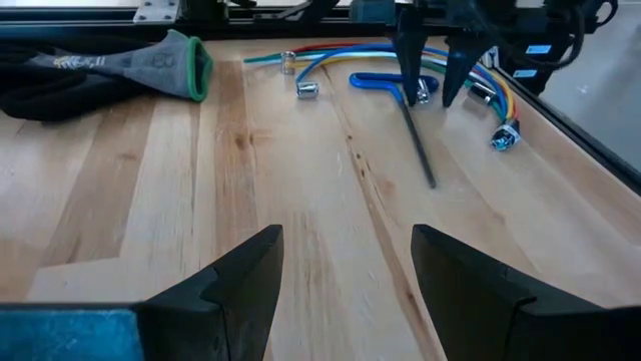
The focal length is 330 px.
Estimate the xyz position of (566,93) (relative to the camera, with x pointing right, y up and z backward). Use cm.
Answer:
(156.3, 57.3, -205.8)

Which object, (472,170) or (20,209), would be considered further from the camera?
(472,170)

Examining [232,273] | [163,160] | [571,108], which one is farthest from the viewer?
[571,108]

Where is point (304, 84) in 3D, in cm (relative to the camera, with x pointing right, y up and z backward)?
(-1.8, 10.3, -34.0)

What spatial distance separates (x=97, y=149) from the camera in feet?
0.875

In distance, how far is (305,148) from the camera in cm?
28.6

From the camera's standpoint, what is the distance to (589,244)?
0.233 meters

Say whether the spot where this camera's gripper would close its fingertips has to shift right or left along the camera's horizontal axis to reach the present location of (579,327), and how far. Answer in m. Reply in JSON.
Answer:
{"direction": "right", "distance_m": 0.027}

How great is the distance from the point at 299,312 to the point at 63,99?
272 millimetres

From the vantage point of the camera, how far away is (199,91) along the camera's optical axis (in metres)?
0.326

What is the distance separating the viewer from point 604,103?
78.62 inches

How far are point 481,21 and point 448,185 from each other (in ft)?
0.521

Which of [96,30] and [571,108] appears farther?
[571,108]

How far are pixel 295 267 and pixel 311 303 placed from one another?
0.026 m

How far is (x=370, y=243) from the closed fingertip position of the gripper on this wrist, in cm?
11.5

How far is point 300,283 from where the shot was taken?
19.7cm

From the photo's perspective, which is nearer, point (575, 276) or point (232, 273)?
point (232, 273)

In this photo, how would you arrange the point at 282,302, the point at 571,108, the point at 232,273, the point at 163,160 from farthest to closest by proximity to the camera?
the point at 571,108, the point at 163,160, the point at 282,302, the point at 232,273

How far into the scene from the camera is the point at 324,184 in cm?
25.8

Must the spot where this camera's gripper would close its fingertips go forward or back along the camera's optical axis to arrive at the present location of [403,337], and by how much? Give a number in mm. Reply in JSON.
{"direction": "forward", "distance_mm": 69}

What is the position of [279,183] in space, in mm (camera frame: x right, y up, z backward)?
(-33, 0, -255)

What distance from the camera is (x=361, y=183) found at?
26.1cm

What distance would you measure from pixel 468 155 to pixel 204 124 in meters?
0.244

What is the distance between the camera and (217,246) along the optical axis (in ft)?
0.691

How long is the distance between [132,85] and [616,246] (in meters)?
0.429

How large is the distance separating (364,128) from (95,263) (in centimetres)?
23.6

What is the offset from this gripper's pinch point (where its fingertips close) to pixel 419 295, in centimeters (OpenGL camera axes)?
(4.9, -4.9, -8.7)
